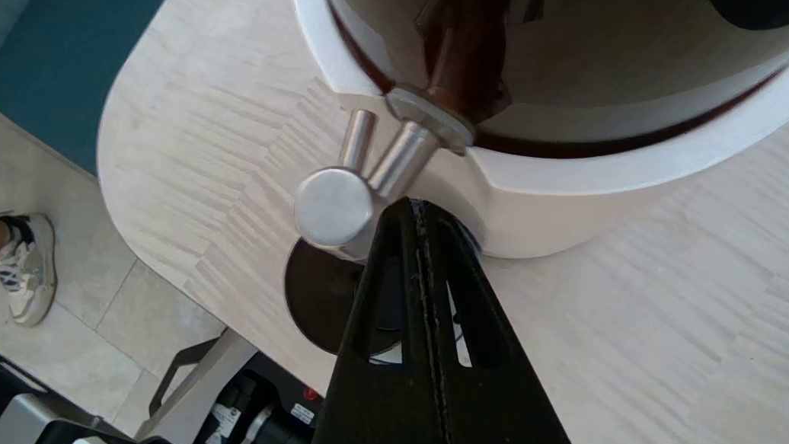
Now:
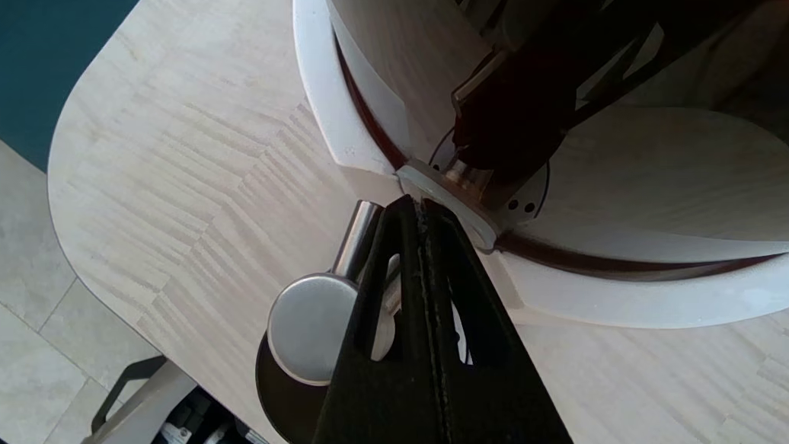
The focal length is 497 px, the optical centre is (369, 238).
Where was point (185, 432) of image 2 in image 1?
[235, 412]
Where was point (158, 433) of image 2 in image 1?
[209, 414]
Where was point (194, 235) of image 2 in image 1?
[228, 203]
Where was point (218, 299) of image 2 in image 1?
[253, 259]
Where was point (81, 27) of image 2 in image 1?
[115, 38]
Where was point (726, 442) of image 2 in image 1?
[737, 358]
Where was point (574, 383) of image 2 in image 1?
[586, 312]
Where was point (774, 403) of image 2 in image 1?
[783, 318]
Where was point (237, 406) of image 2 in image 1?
[277, 353]
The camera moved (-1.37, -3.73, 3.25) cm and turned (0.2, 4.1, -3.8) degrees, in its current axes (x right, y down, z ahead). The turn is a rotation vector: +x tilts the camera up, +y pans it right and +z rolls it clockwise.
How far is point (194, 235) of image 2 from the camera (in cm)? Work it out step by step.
Same point in image 1: (228, 203)
Lens distortion: small
Without the rotation = (228, 203) rotated by (-0.2, -4.1, 3.8) degrees = (191, 193)
Shift in y = 193 - 235 = -42 px
Pixels from centre = 193 - 238 = -45 px
Depth = (focal length × move down - pixels from centre × move ahead) / shift = (497 × (-3.73) - (-45) × 3.25) / (-42) = (-1853.81 - (-146.25)) / (-42) = -1707.56 / (-42) = 40.7 cm
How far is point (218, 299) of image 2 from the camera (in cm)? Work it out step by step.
Same point in image 1: (253, 259)
Lens distortion: small
Without the rotation = (253, 259) rotated by (-0.2, -4.1, 3.8) degrees = (214, 252)
Shift in y = 252 - 299 = -47 px
Pixels from centre = 252 - 238 = 14 px
Depth = (focal length × move down - pixels from centre × move ahead) / shift = (497 × (-3.73) - 14 × 3.25) / (-47) = (-1853.81 - 45.5) / (-47) = -1899.31 / (-47) = 40.4 cm
